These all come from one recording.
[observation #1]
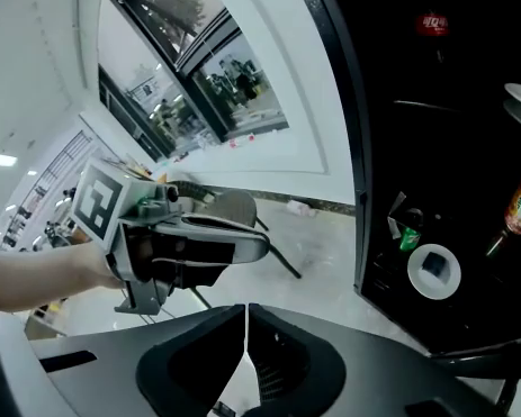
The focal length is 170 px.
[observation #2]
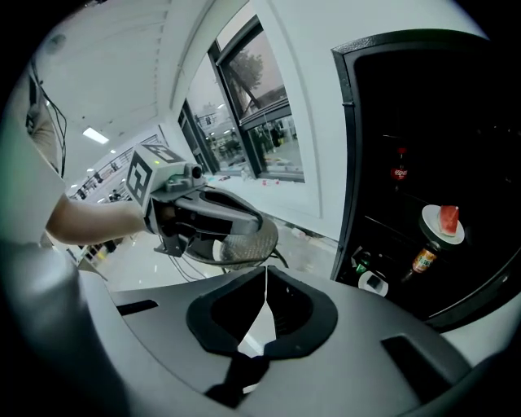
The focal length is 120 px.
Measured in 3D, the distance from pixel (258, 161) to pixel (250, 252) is 120 centimeters.
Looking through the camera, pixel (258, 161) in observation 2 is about 151 centimeters away.
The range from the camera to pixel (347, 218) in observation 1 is 84 centimeters.
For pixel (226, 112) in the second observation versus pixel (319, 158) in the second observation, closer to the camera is pixel (319, 158) in the second observation.
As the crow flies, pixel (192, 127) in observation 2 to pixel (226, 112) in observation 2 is 141 centimeters.
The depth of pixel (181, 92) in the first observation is 114 centimeters.
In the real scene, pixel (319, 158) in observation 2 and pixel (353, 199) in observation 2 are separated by 45 centimeters, point to point.
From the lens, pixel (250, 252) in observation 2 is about 66 centimeters away.
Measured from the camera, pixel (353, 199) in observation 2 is 25 centimeters away.
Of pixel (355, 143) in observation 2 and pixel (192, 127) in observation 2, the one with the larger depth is pixel (192, 127) in observation 2.
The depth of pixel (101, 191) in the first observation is 11 centimeters.
